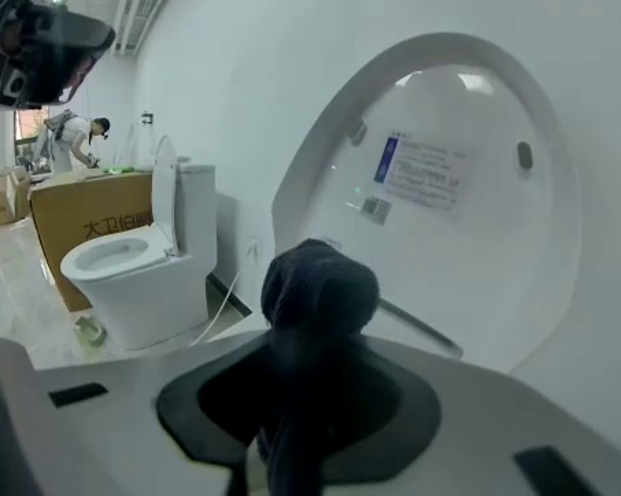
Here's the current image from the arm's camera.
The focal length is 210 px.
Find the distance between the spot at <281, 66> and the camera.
42.5 cm
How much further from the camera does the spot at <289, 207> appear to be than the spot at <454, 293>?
11.6 cm
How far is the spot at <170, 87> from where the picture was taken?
95.4 cm
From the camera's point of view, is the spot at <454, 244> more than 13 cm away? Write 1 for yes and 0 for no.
1
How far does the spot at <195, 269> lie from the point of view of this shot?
74.6 cm
